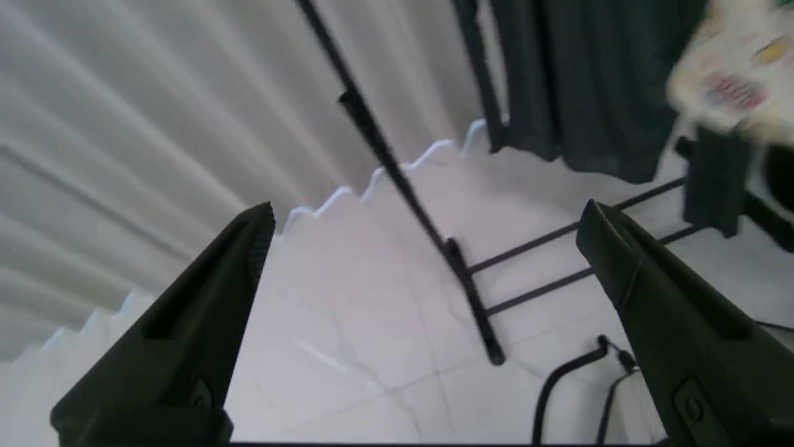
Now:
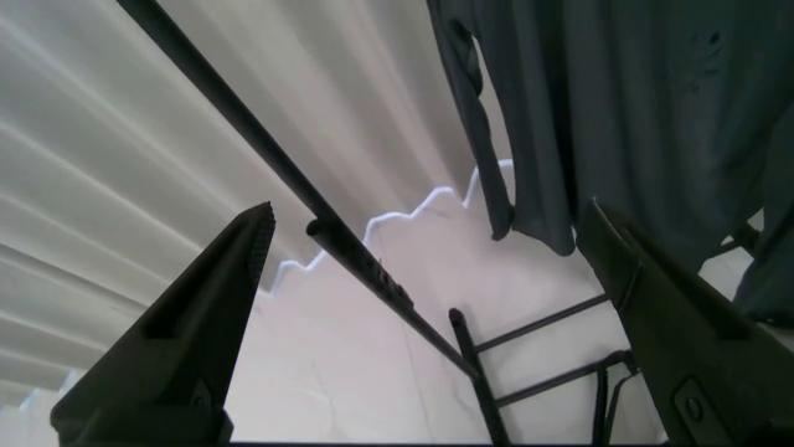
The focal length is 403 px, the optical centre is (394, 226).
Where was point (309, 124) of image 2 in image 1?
[324, 71]
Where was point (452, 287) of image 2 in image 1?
[450, 222]
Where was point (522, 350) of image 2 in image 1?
[512, 269]
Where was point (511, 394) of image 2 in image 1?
[500, 304]
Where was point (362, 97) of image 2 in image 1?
[373, 46]
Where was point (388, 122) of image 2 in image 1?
[395, 72]
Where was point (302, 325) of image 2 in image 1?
[312, 261]
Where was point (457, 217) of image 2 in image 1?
[456, 165]
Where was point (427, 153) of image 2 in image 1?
[429, 103]
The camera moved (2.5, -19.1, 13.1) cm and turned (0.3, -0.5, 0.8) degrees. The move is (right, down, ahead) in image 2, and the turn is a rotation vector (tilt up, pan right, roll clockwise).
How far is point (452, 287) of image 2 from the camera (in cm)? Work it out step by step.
Same point in image 1: (450, 222)
Lens distortion: small
With the camera's turn undone = (450, 222) rotated by (-0.3, 0.5, -0.8) degrees = (454, 223)
Shift in y = 223 - 287 = -64 px
Pixels from centre = 223 - 226 = -3 px
Depth = (focal length · move down - pixels from centre · move ahead) / shift = (403 · (-19.1) - (-3) · 13.1) / (-64) = (-7697.3 - (-39.3)) / (-64) = -7658 / (-64) = 119.7 cm
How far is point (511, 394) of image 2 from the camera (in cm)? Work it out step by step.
Same point in image 1: (500, 304)
Lens distortion: small
With the camera's turn undone = (500, 304) rotated by (-0.3, 0.5, -0.8) degrees = (505, 305)
Shift in y = 305 - 394 = -89 px
Pixels from centre = 305 - 226 = 79 px
Depth = (focal length · move down - pixels from centre · move ahead) / shift = (403 · (-19.1) - 79 · 13.1) / (-89) = (-7697.3 - 1034.9) / (-89) = -8732.2 / (-89) = 98.1 cm
